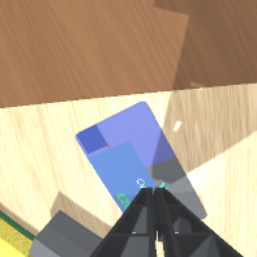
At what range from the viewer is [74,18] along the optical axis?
0.432 ft

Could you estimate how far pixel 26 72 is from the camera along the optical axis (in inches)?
6.12

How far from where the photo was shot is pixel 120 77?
0.446 ft

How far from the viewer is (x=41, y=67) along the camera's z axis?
0.493 ft

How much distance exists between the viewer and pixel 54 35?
0.140 meters

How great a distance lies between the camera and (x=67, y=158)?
0.169 meters

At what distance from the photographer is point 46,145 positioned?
17.1 cm

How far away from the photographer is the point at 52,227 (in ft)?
0.572
